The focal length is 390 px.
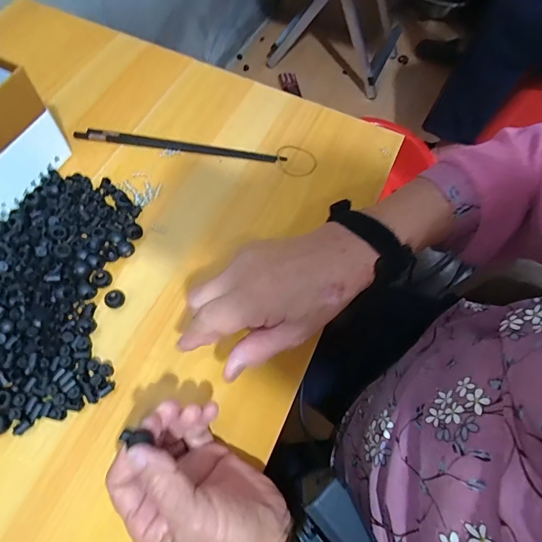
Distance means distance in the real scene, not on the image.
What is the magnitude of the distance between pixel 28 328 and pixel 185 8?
3.410 ft

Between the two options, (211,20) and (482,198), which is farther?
(211,20)

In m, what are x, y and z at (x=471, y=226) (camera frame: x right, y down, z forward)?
(0.164, -0.037, 0.318)

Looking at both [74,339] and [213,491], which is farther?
[74,339]

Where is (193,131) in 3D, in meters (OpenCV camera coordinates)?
(-0.105, -0.190, 0.530)

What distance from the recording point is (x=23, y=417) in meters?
0.320

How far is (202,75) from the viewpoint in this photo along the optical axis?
527 mm

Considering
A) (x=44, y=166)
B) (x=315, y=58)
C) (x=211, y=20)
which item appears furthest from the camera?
(x=315, y=58)

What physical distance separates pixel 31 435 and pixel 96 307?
0.381ft

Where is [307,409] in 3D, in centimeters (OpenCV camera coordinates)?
(4.7, 17.9, 50.4)

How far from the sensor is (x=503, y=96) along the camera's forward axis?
3.118 feet

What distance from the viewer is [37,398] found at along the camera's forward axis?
0.326m

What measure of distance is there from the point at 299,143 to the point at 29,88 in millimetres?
285

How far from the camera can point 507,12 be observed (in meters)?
0.768

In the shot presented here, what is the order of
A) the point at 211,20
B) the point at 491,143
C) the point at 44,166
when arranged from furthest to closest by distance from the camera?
the point at 211,20 → the point at 44,166 → the point at 491,143

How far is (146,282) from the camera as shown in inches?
15.18

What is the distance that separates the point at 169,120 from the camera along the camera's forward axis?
21.13 inches

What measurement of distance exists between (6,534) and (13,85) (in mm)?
367

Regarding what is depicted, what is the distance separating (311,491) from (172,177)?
0.345 m

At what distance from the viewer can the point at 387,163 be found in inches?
18.51

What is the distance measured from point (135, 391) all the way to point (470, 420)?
27.1cm

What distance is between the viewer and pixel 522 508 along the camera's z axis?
0.231 metres

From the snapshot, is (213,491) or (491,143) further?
(491,143)
